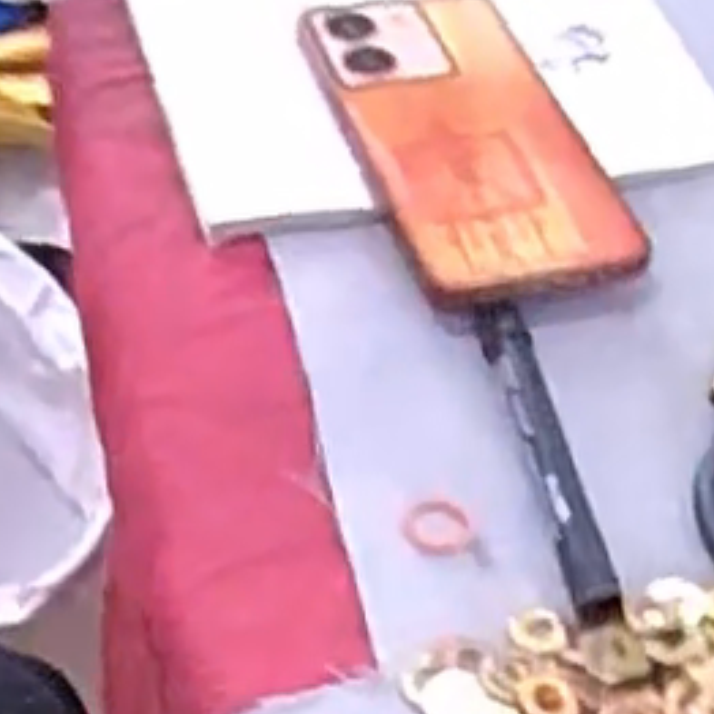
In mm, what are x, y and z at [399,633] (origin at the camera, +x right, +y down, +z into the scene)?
(12, 76, 437)

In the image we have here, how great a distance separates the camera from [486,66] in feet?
1.828

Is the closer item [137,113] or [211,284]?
[211,284]

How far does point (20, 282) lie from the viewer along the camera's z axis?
74.7 cm

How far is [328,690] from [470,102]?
0.224 m

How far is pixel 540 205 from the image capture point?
19.84 inches

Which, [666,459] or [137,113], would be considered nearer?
[666,459]

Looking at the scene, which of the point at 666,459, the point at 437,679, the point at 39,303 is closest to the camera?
the point at 437,679

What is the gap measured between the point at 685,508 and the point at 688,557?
0.017m

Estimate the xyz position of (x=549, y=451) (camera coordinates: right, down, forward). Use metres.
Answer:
(0.056, 0.027, 0.457)

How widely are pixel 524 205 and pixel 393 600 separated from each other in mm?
138

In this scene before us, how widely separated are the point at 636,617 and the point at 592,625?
0.47 inches

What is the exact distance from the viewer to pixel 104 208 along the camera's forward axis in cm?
53.5

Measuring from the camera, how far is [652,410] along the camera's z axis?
1.566 ft

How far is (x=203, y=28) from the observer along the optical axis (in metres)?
0.589

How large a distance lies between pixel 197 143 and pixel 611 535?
236mm

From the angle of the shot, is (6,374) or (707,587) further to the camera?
(6,374)

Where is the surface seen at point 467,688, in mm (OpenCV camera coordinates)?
(29, 86, 412)

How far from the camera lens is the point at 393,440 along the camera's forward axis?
18.29 inches

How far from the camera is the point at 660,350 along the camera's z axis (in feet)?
1.633

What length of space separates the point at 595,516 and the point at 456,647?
56 mm

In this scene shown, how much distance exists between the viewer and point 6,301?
0.741 m

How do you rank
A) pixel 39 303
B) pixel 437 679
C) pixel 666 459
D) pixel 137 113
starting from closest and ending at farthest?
1. pixel 437 679
2. pixel 666 459
3. pixel 137 113
4. pixel 39 303
